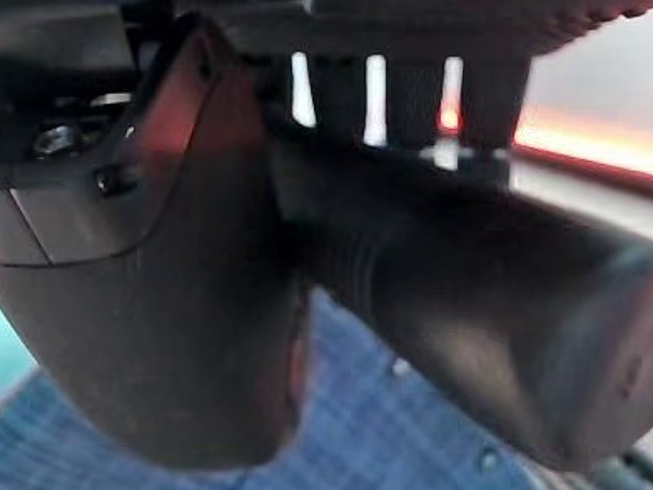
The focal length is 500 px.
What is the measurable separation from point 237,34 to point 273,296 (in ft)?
0.134

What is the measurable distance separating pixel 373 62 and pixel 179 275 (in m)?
0.071

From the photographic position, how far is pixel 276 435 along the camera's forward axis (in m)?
0.092

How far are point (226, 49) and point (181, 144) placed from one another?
14mm

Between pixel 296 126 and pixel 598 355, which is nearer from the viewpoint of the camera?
pixel 598 355

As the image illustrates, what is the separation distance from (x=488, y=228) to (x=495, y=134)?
0.055m

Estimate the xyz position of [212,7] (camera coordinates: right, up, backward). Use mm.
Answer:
(-15, 31, -65)

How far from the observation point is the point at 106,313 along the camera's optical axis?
63 millimetres

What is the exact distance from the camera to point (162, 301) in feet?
0.212

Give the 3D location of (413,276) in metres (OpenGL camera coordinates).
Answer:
(0.013, -0.005, -0.074)

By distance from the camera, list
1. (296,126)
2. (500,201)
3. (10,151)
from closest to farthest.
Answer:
1. (10,151)
2. (500,201)
3. (296,126)

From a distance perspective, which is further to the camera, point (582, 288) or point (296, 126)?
point (296, 126)

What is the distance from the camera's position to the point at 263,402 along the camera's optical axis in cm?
8.6

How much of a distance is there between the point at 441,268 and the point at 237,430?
0.140ft

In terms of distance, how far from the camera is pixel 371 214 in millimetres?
83

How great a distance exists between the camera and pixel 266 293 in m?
0.079

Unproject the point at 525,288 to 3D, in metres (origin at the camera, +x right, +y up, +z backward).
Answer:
(0.025, -0.005, -0.062)

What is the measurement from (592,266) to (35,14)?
0.069 m

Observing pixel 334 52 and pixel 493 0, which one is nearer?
pixel 493 0

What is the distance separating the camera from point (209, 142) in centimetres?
6.3

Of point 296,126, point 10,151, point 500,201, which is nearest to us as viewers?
point 10,151

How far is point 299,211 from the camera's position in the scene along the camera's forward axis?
92mm

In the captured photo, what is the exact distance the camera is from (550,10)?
0.062 meters
